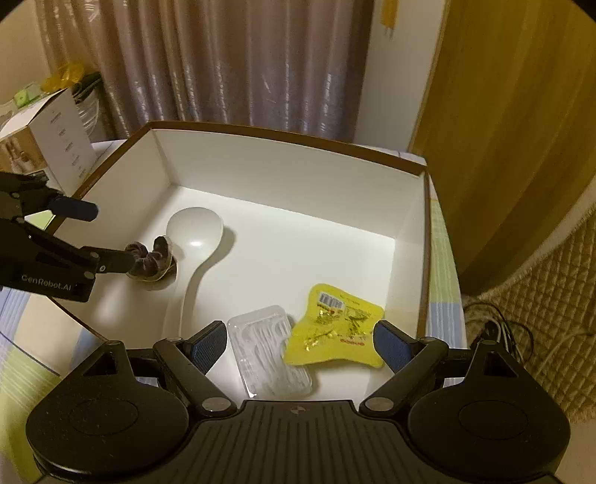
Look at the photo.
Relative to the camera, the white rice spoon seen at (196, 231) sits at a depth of 31 cm.
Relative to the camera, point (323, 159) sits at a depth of 28 cm.
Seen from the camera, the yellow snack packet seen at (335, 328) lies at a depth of 24 cm.
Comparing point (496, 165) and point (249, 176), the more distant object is point (496, 165).
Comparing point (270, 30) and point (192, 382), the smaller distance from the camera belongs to point (192, 382).
